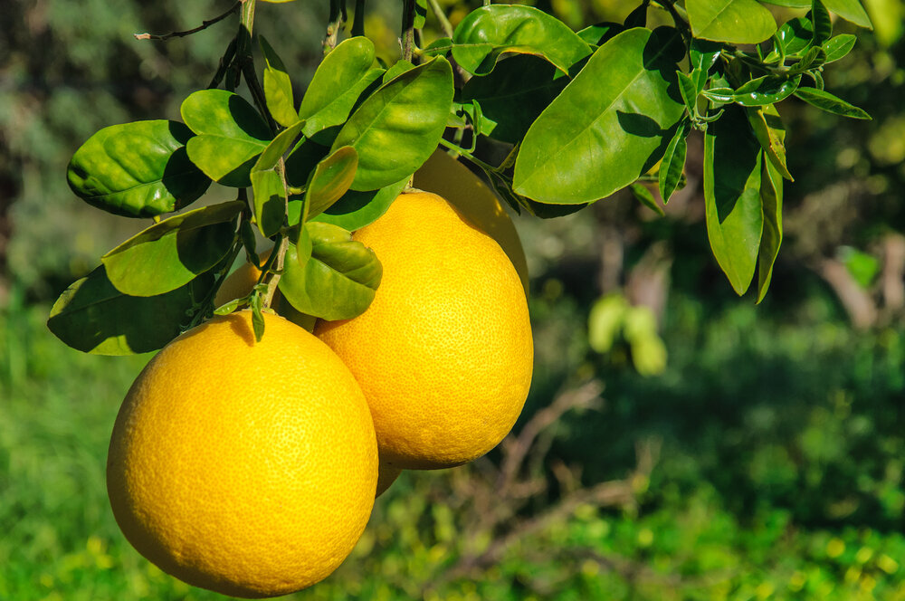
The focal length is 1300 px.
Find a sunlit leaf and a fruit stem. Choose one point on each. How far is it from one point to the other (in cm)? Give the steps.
Sunlit leaf: at (137, 168), depth: about 57.8 cm
Fruit stem: at (276, 271), depth: about 56.0 cm
Offset across the image: about 7.9 cm
Depth offset = 57.8 - 56.0 = 1.8 cm
Straight-line distance = sqrt(offset across the image^2 + depth offset^2) = sqrt(7.9^2 + 1.8^2) = 8.1 cm
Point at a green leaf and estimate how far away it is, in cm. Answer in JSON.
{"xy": [733, 195], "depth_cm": 58.1}
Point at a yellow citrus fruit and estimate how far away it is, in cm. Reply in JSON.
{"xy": [437, 337], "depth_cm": 58.5}
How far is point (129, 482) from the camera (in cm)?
55.9
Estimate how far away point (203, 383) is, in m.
0.56
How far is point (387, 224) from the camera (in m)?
0.61
